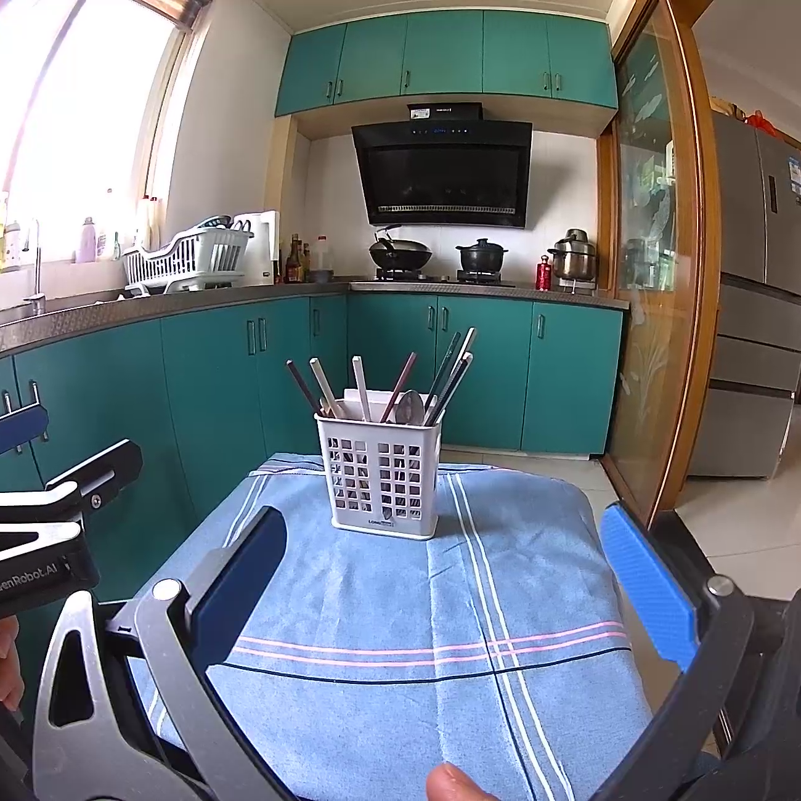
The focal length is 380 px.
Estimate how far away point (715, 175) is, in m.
0.845
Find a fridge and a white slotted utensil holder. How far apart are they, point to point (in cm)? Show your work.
Fridge: pixel (760, 337), depth ≈ 131.7 cm
White slotted utensil holder: pixel (381, 468), depth ≈ 43.1 cm
Gap in the image plane ≈ 159.9 cm
Depth gap = 131.7 − 43.1 = 88.6 cm
Distance = √(gap in the image plane² + depth gap²) = √(159.9² + 88.6²) = 182.8 cm
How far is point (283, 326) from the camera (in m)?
1.166
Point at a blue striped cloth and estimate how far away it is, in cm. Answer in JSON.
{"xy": [476, 646], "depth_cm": 30.0}
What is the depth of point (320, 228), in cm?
207.0
